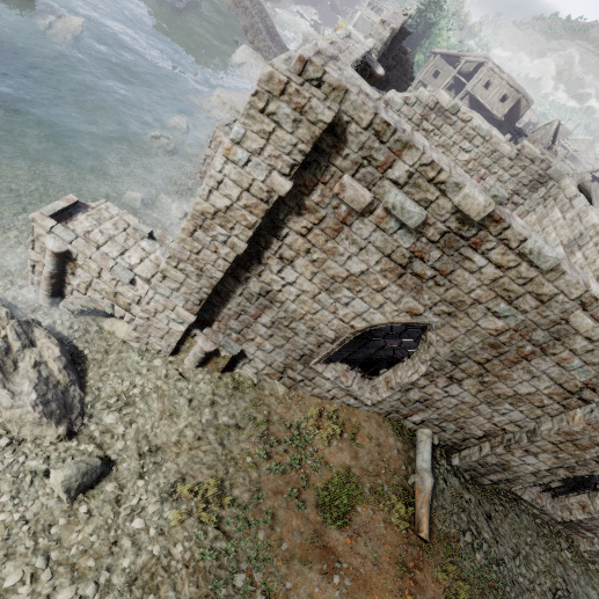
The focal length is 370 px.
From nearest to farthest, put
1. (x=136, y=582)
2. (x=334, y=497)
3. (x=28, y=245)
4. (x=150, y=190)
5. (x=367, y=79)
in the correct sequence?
(x=136, y=582), (x=334, y=497), (x=367, y=79), (x=28, y=245), (x=150, y=190)

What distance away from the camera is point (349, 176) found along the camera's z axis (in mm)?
6489

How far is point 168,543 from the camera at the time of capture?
7.95 meters

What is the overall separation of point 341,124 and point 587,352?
6713mm

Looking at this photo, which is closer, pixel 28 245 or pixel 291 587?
pixel 291 587

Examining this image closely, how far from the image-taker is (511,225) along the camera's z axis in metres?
6.17

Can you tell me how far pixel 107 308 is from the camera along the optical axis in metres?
10.7

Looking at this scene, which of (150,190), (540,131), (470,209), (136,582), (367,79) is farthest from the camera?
(540,131)

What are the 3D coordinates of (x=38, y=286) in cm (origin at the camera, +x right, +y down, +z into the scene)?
(-754, -42, 1129)

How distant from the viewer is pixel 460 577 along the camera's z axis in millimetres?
8440

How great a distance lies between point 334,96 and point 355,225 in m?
2.32

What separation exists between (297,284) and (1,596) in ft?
24.4

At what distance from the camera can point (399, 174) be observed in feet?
20.4

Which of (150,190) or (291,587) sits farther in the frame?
(150,190)

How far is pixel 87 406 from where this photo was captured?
963cm

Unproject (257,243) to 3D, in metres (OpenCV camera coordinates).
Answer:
(-0.88, -1.23, 8.06)

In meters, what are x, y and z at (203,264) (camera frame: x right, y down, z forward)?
(-2.14, -0.82, 8.48)

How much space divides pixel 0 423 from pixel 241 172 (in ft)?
25.5

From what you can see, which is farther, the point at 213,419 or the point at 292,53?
the point at 213,419

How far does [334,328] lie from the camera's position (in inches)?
351

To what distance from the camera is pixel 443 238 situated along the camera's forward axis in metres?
6.69

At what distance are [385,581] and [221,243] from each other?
24.8ft

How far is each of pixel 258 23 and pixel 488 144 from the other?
31.1 m
